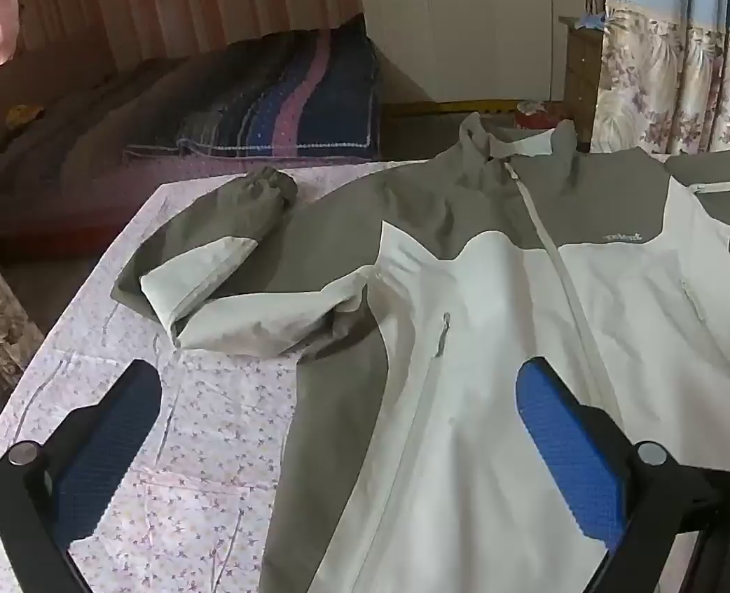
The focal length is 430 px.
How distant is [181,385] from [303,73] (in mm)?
1788

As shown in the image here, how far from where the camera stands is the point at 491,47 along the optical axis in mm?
2317

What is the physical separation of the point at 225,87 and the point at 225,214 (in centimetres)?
160.3

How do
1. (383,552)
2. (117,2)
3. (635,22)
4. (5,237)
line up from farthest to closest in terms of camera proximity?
1. (117,2)
2. (5,237)
3. (635,22)
4. (383,552)

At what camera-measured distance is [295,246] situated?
47.2 centimetres

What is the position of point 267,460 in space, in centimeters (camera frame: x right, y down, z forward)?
(-7.0, 12.4, 30.1)

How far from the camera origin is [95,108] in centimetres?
190.6

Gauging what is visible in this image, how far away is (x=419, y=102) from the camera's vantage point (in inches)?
102.27

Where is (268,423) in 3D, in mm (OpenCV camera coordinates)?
(-74, 101, 326)

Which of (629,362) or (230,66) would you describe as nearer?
(629,362)

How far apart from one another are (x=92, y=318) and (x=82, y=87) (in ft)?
10.395

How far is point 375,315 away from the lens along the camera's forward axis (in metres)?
0.380

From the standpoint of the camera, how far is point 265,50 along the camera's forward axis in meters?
2.363

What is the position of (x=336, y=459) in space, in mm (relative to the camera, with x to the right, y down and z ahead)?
(-18, 110, 277)

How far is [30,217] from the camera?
1559 millimetres

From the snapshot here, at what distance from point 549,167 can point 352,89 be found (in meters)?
1.207

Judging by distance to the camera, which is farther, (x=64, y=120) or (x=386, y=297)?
(x=64, y=120)

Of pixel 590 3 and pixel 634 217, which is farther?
pixel 590 3

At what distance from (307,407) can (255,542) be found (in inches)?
4.23

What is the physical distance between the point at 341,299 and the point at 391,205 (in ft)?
0.560

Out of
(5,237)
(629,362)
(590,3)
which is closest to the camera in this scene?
(629,362)

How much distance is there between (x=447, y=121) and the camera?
253.2cm

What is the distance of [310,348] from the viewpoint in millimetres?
361
